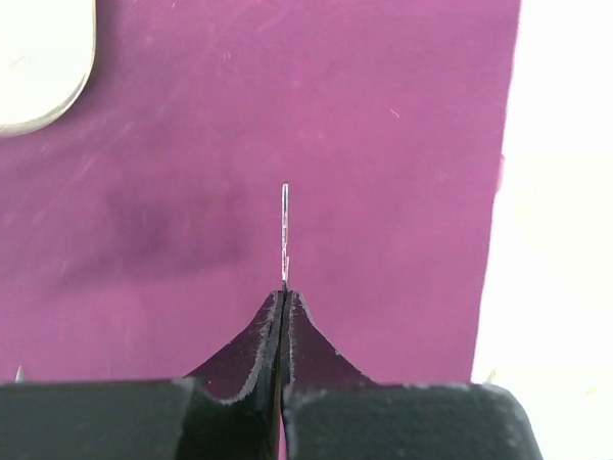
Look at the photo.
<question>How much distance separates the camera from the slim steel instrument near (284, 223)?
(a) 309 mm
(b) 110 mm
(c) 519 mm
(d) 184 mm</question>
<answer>(d) 184 mm</answer>
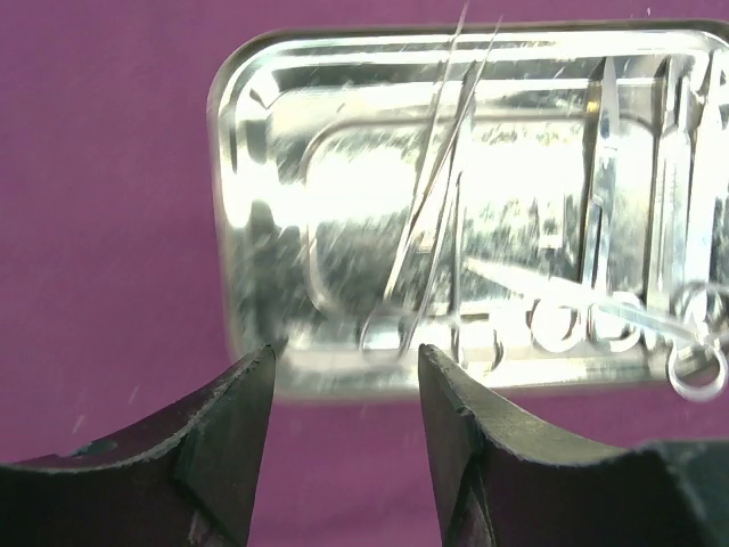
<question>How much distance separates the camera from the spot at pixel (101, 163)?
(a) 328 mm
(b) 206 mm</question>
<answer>(b) 206 mm</answer>
